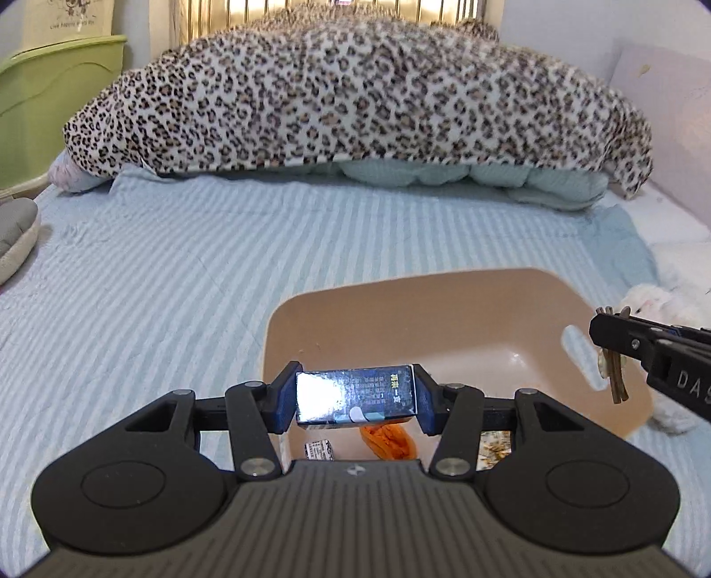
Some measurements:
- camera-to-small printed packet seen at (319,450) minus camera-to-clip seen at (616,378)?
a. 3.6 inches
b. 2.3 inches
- a. 3.6 inches
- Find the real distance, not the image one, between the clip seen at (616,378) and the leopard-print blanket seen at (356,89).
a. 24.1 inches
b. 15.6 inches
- a. 24.1 inches
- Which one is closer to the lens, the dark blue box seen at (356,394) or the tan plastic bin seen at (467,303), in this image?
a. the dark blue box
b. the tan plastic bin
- a. the dark blue box
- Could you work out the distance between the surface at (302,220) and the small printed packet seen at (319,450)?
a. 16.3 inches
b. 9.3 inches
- a. 16.3 inches
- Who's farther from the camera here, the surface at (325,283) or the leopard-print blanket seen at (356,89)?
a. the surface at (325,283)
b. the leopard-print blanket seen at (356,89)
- b. the leopard-print blanket seen at (356,89)
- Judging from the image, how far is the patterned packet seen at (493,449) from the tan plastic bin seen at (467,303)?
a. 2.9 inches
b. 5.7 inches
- b. 5.7 inches
